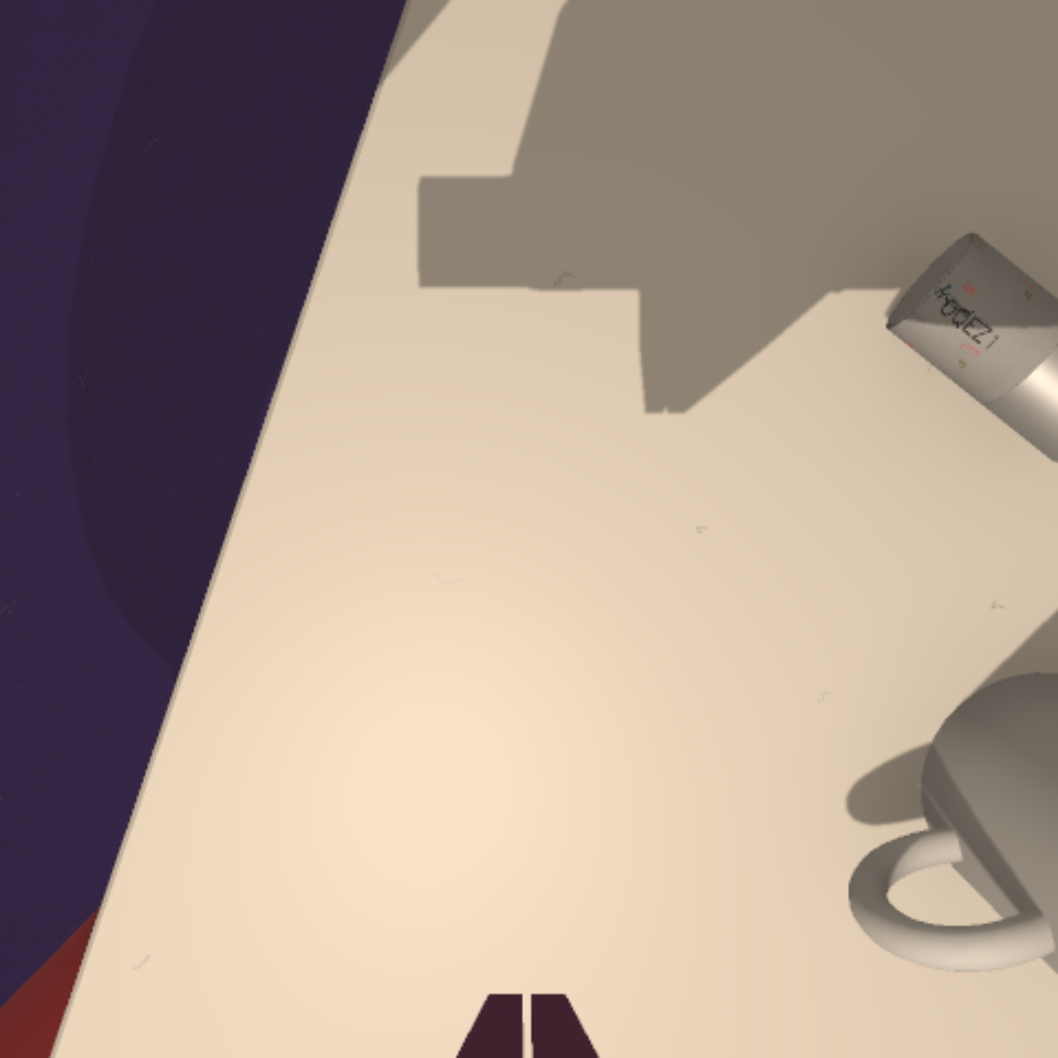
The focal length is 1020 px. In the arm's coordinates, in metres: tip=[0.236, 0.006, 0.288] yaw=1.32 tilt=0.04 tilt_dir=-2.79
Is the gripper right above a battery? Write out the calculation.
Battery: pixel (1019, 351)
Going straight down, the gripper lands at: (539, 674)
Gap right in the image ≈ 0.128 m
Gap up in the image ≈ 0.093 m
Image right, in the arm's axes = (cos(yaw), sin(yaw)) = (cos(1.32), sin(1.32)) = (0.248, 0.969)
Image up, in the arm's axes = (-sin(yaw), cos(yaw)) = (-0.969, 0.248)
Move = gap right × image right + gap up × image up = 0.128 × (0.248, 0.969) + 0.093 × (-0.969, 0.248) = (-0.058, 0.147) m
Target = tip + move = (0.236, 0.006) + (-0.058, 0.147) = (0.178, 0.153) m
Length of the move = √((-0.058)² + 0.147²) = 0.158 m
Lined up (within 0.02 m)? 0.158 ≥ 0.02, so no
